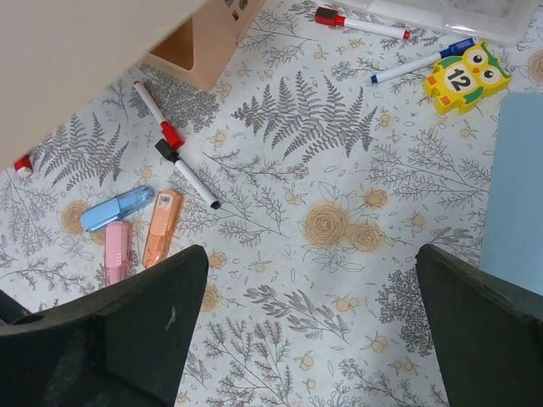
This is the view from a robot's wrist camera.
Does a push to the right in the image carry the orange marker at (168, 203) toward or away from the white pen at (456, 50)? Answer: Toward
If a tape measure were stretched from the orange marker at (168, 203) to the white pen at (456, 50), which way would it unroll in the image, right or left? Answer: Right
If fog creeps into the image from the bottom edge, which of the orange marker at (168, 203) or the white pen at (456, 50) is swallowed first? Answer: The orange marker
